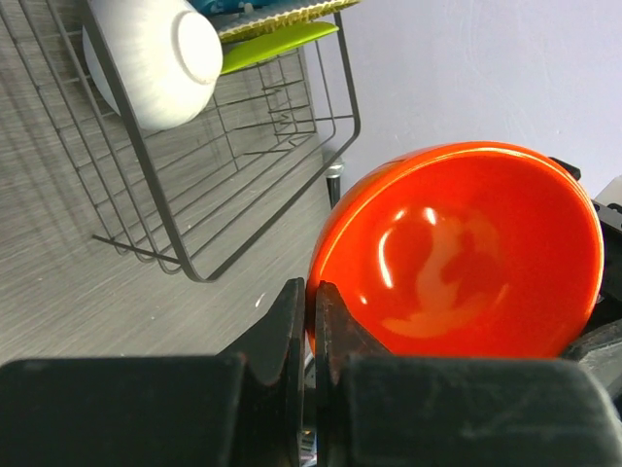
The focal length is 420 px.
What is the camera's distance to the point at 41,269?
31.1 centimetres

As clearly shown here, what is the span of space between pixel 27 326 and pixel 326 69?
0.612 m

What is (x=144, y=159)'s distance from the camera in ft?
0.857

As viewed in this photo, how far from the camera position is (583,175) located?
2.149 feet

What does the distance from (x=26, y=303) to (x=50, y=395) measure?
1.075 ft

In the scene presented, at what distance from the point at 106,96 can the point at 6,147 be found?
0.264 feet

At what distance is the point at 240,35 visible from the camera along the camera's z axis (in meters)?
0.407

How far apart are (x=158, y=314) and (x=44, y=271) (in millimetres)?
122

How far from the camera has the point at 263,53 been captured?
405 mm

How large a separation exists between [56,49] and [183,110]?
10.2 cm

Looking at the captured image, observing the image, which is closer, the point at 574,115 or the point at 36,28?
the point at 36,28

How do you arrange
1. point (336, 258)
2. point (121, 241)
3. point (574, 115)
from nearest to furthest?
point (336, 258), point (121, 241), point (574, 115)

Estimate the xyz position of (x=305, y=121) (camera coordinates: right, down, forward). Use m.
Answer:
(-0.008, -0.172, 0.644)

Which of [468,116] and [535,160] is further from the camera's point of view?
[468,116]

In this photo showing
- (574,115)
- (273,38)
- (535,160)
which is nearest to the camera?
(535,160)

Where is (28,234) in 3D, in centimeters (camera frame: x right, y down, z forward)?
(-20.4, 0.1, 30.3)

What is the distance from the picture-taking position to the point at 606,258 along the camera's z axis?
0.228 m

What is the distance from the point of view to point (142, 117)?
34.3cm

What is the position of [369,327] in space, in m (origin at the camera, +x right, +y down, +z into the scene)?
(0.025, 0.039, 0.175)

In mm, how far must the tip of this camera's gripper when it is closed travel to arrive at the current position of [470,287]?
78

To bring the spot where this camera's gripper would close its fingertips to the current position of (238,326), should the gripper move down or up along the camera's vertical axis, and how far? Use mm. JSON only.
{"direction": "down", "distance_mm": 98}

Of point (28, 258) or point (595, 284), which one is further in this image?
point (28, 258)

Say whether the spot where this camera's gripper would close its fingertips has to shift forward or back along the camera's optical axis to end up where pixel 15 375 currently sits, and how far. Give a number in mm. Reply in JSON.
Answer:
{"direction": "back", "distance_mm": 116}

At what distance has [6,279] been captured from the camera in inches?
11.35

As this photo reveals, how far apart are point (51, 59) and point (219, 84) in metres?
0.208

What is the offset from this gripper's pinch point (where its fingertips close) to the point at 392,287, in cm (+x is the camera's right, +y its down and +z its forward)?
(3.7, 0.5, 3.2)

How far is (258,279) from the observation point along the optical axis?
569 mm
